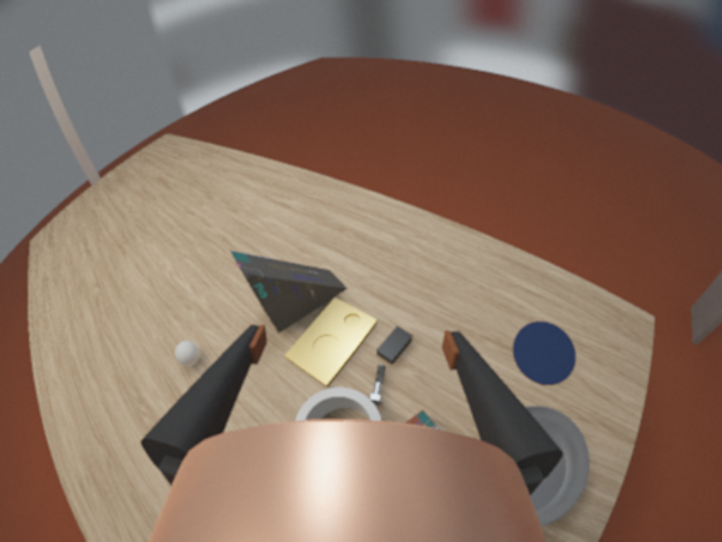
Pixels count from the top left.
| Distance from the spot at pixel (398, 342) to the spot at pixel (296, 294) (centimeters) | 15 |
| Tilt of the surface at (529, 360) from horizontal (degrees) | 0 |
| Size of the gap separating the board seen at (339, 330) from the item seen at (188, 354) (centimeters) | 14 |
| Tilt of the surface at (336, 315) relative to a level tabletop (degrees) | 1 |
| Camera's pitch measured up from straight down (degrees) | 42 |
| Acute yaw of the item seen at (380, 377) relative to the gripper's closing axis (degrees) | 80 |
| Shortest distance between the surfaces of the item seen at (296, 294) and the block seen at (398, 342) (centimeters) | 11 |
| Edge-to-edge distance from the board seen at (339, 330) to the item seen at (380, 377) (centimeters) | 4 |
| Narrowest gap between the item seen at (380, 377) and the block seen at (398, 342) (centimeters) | 1 |
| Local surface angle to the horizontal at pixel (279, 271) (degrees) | 46 |
